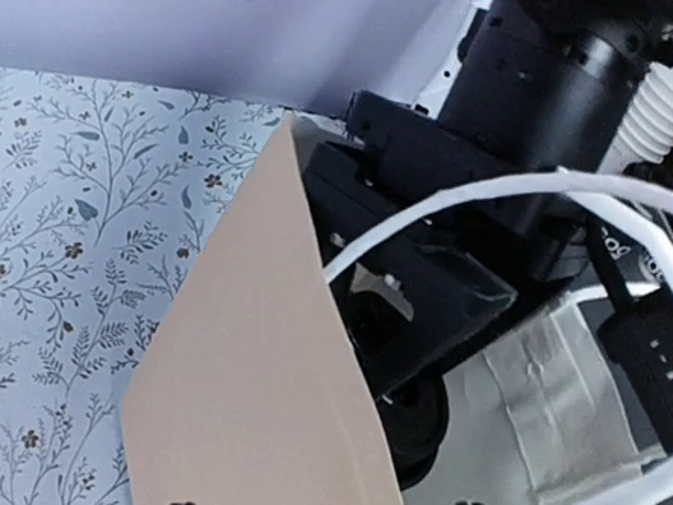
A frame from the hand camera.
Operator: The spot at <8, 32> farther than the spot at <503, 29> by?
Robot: around 43.5 centimeters
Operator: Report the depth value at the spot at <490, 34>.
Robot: around 14.5 centimeters
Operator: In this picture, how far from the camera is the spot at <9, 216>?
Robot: around 43.8 centimeters
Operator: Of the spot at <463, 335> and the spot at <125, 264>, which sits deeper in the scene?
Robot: the spot at <125, 264>
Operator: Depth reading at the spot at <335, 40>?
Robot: around 61.3 centimeters
